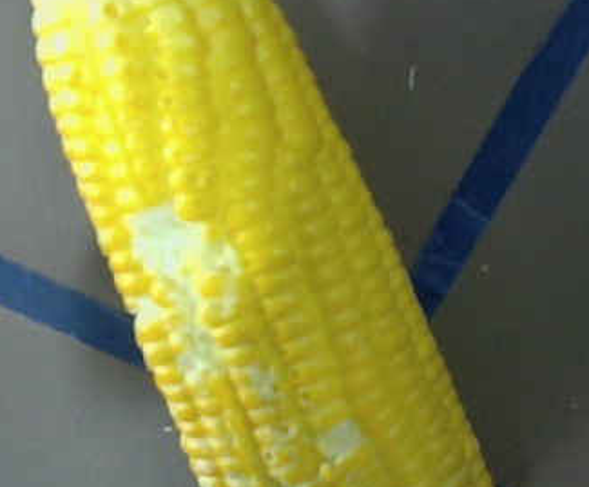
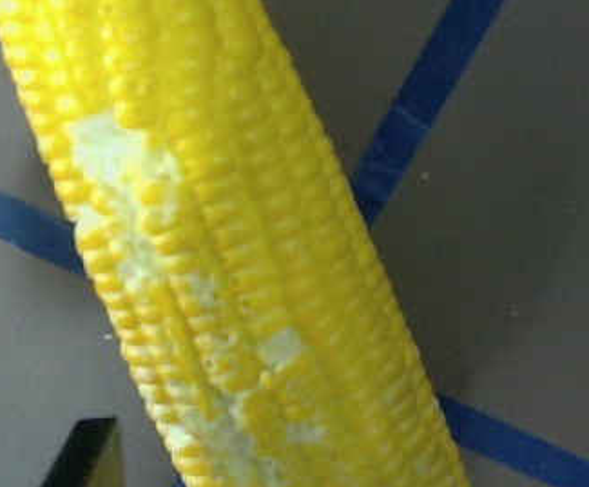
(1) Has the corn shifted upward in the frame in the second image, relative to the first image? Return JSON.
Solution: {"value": "yes"}
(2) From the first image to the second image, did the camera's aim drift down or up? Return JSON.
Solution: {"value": "down"}
